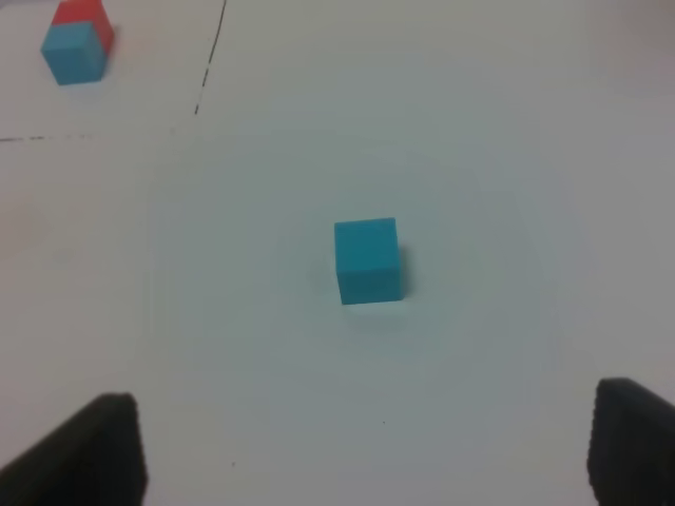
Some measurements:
Determine whether the spot at pixel [580, 386] or the spot at pixel [490, 166] is closer to the camera.
(a) the spot at pixel [580, 386]
(b) the spot at pixel [490, 166]
a

Can you tell if the spot at pixel [108, 293] is more than 200 mm away from the camera?
(a) Yes
(b) No
a

distance from the spot at pixel [108, 293] to the spot at pixel [308, 288]?
(a) 142 mm
(b) 278 mm
(c) 73 mm
(d) 545 mm
a

Length of the straight line joining the spot at pixel [580, 386] and the spot at pixel [608, 121]?
(a) 247 mm
(b) 116 mm
(c) 26 mm
(d) 55 mm
a

What's the additional depth of the spot at pixel [636, 196] compared with the spot at pixel [564, 409]?
(a) 68 mm
(b) 97 mm
(c) 139 mm
b

